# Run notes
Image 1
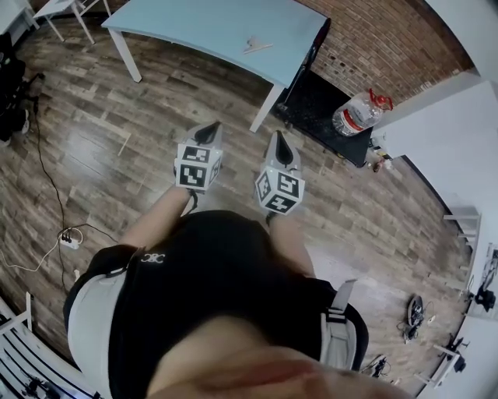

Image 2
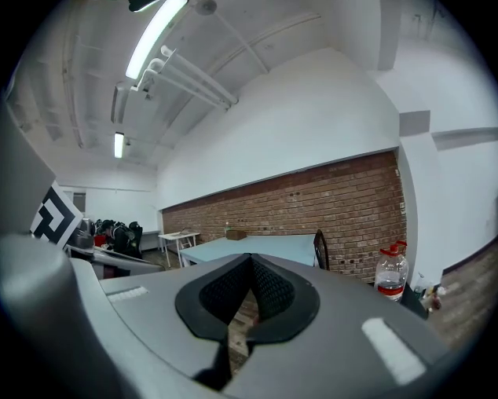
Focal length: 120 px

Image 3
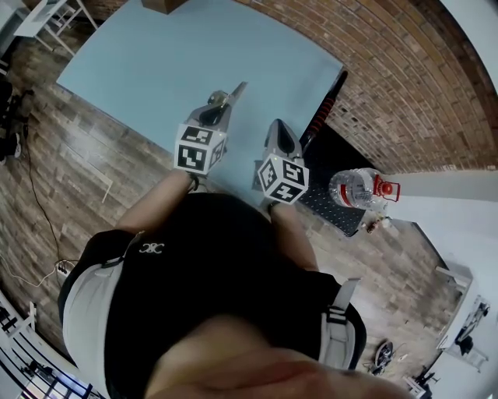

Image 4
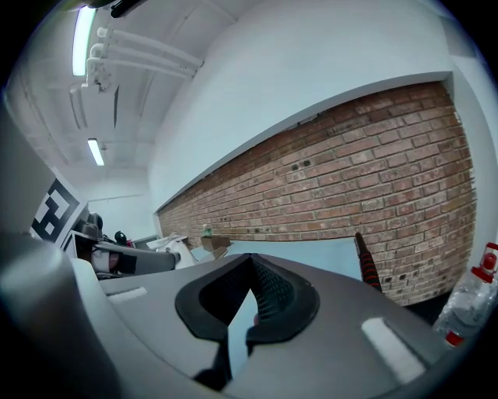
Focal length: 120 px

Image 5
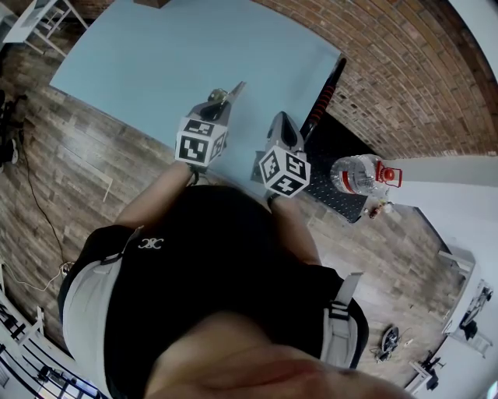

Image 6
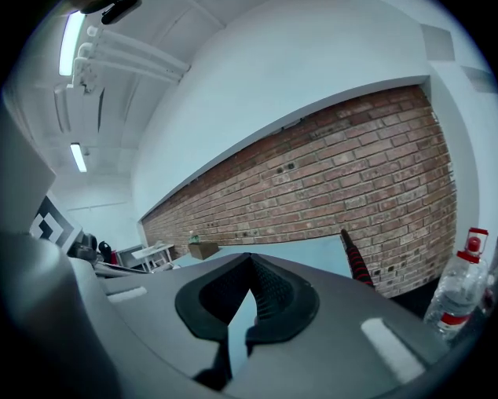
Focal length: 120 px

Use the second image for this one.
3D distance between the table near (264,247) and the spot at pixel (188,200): 1.92 meters
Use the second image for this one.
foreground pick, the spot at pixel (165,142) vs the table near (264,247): the table near (264,247)
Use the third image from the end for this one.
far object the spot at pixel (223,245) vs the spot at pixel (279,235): the spot at pixel (223,245)
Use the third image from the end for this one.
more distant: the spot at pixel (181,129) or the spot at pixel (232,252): the spot at pixel (181,129)
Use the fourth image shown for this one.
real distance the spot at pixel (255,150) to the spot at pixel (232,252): 0.73 meters
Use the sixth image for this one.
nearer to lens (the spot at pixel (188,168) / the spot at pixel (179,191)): the spot at pixel (188,168)
